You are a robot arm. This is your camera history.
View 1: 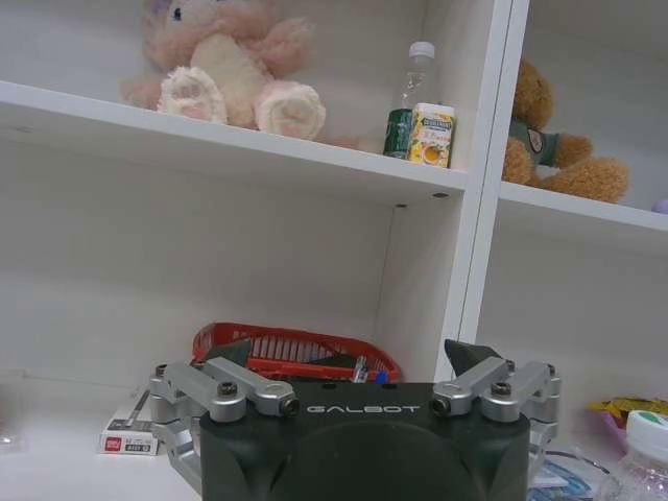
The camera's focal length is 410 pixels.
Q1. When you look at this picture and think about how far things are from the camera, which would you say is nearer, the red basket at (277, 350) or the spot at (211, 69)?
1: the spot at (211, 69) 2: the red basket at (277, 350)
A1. 1: the spot at (211, 69)

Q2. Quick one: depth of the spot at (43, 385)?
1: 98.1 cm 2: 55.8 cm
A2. 2: 55.8 cm

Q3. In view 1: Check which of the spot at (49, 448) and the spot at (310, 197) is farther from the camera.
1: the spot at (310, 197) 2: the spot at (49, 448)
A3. 1: the spot at (310, 197)

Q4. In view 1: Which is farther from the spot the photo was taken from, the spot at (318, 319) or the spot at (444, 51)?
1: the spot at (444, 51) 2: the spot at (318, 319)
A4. 2: the spot at (318, 319)

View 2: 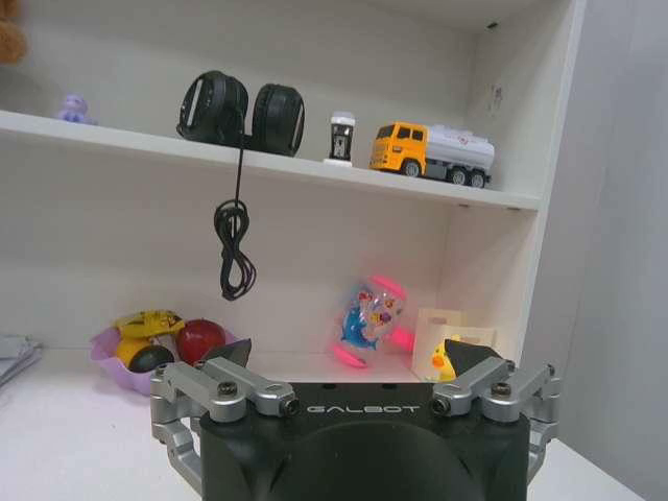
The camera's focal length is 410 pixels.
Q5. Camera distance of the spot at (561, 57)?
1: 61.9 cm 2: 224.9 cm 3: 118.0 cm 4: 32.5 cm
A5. 1: 61.9 cm

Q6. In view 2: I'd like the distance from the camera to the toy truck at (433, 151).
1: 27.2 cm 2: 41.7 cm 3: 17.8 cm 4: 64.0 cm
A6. 4: 64.0 cm

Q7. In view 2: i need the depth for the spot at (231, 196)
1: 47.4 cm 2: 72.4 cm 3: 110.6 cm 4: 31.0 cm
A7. 2: 72.4 cm

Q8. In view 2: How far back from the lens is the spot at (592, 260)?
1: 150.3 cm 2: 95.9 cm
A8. 2: 95.9 cm

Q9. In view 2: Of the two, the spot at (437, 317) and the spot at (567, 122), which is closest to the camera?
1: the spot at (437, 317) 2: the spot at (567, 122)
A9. 1: the spot at (437, 317)

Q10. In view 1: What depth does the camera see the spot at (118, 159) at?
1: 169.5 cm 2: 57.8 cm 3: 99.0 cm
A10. 2: 57.8 cm

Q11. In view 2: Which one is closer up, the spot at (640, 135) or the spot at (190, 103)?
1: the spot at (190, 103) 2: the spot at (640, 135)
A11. 1: the spot at (190, 103)

